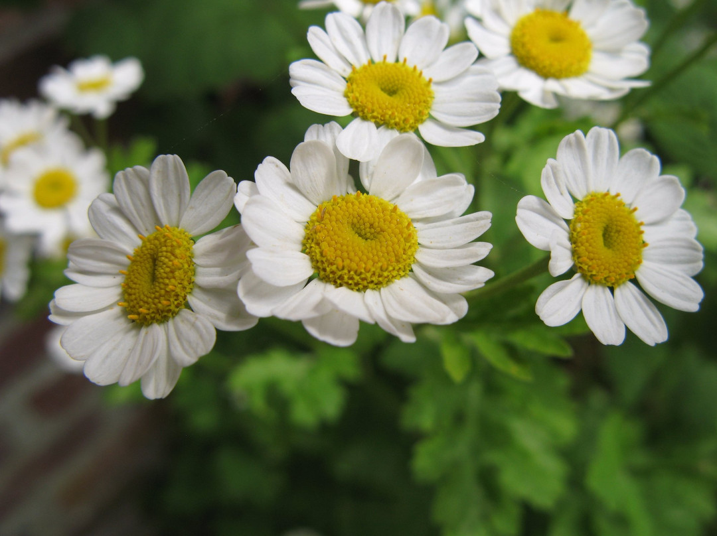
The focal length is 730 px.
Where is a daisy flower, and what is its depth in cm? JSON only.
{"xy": [359, 241], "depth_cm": 6.4}
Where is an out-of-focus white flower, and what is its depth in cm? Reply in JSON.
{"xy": [92, 85], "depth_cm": 11.9}
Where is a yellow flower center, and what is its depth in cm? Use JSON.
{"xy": [360, 242], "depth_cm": 6.4}
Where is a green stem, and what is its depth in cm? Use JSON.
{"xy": [510, 280], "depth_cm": 7.1}
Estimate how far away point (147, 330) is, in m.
0.064
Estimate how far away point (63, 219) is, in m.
0.112
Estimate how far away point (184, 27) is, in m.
0.155
